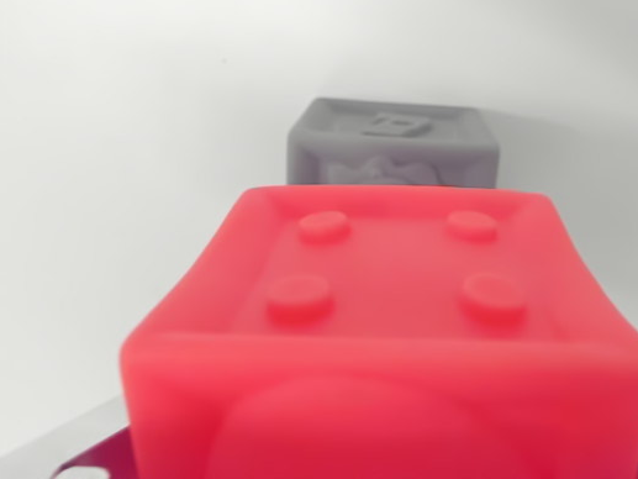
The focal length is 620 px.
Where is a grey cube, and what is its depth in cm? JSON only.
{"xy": [344, 142], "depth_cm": 16.0}
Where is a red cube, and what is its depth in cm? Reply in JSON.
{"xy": [344, 362], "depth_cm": 6.6}
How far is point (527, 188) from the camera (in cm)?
21.4
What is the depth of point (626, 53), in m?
0.201
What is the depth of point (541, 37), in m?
0.200
